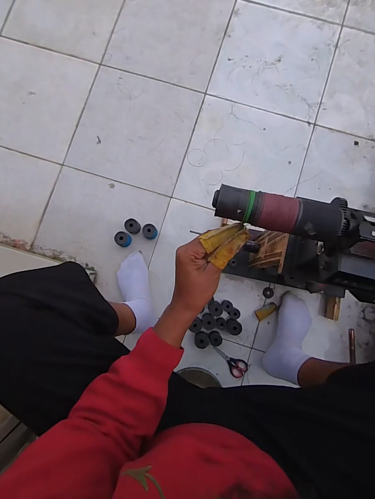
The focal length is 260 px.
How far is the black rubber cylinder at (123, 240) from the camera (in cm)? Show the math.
Edge pixels: (114, 239), (131, 239)
Real size ≈ 5.8 cm
Apparent size = 131 − 114 = 17 px
Distance = focal length × real size / apparent size = 260 × 5.8 / 17 = 88.7 cm
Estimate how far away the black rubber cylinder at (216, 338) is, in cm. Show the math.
Edge pixels: (215, 330), (215, 347)
Real size ≈ 5.2 cm
Apparent size = 347 − 330 = 17 px
Distance = focal length × real size / apparent size = 260 × 5.2 / 17 = 79.5 cm
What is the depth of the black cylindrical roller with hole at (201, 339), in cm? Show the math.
Edge pixels: (201, 331), (201, 349)
Real size ≈ 5.7 cm
Apparent size = 349 − 331 = 18 px
Distance = focal length × real size / apparent size = 260 × 5.7 / 18 = 82.3 cm
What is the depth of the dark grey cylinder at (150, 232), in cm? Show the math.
Edge pixels: (149, 223), (149, 240)
Real size ≈ 5.5 cm
Apparent size = 240 − 223 = 17 px
Distance = focal length × real size / apparent size = 260 × 5.5 / 17 = 84.1 cm
